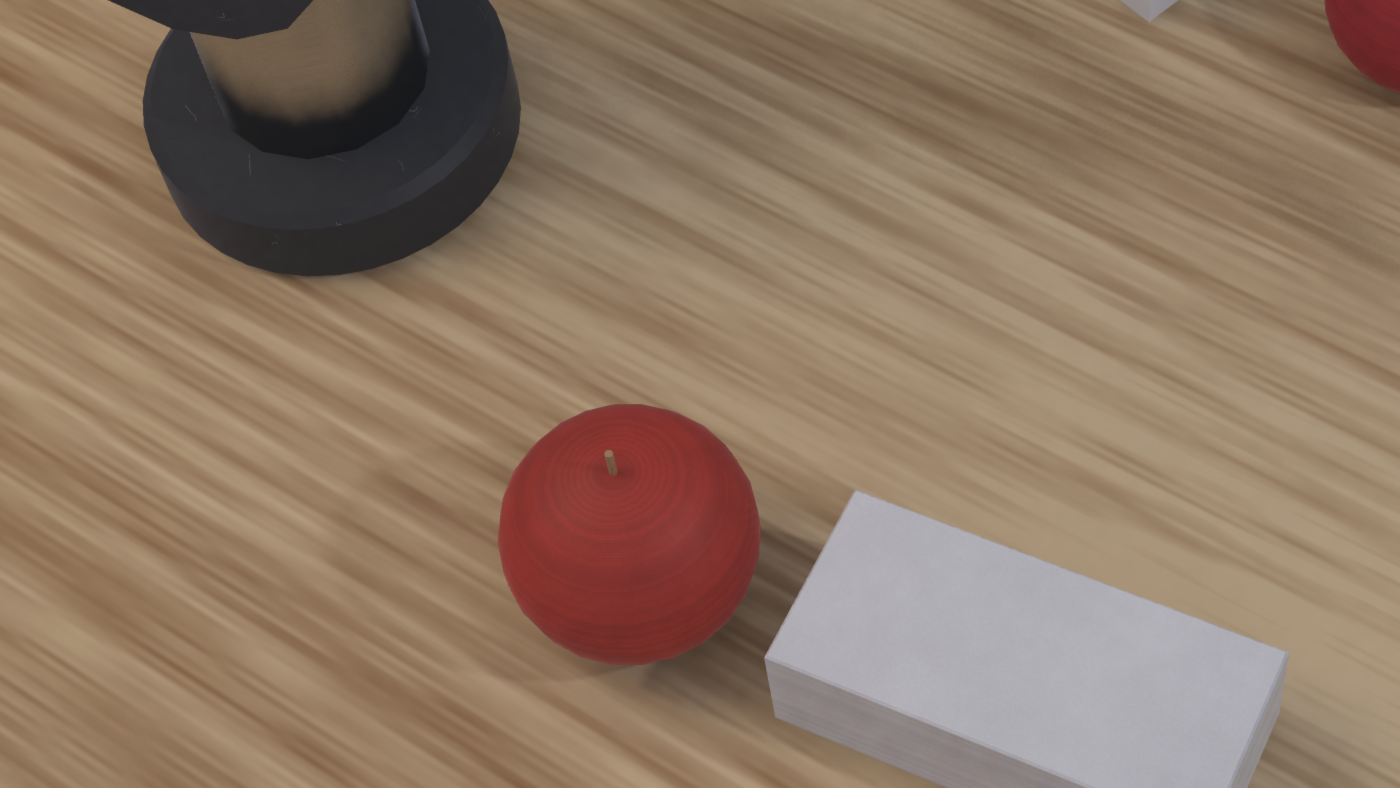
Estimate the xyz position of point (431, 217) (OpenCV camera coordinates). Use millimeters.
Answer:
(-91, -60, 918)

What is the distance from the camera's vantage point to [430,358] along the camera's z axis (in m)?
0.907

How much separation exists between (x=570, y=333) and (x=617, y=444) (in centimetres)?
11.9

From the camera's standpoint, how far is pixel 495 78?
36.46 inches

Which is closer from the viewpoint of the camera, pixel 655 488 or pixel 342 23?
pixel 655 488

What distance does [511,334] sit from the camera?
909 millimetres

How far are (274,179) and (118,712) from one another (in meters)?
0.188

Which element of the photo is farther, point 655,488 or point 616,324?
point 616,324

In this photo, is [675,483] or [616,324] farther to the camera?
[616,324]

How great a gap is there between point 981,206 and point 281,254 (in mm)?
238

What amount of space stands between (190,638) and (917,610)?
236 millimetres

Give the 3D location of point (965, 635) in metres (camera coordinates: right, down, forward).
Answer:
(0.077, 0.070, 0.784)

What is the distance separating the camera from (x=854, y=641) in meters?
0.786

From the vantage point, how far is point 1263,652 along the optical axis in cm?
77.1

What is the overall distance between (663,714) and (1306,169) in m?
0.289

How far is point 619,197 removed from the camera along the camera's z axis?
0.936m

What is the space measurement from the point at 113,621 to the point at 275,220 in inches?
5.67

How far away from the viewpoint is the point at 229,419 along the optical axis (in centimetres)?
90.2

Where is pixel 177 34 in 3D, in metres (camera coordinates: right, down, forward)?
(-0.184, -0.126, 0.951)

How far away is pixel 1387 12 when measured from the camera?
0.878 m

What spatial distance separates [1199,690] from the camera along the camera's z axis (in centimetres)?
76.6
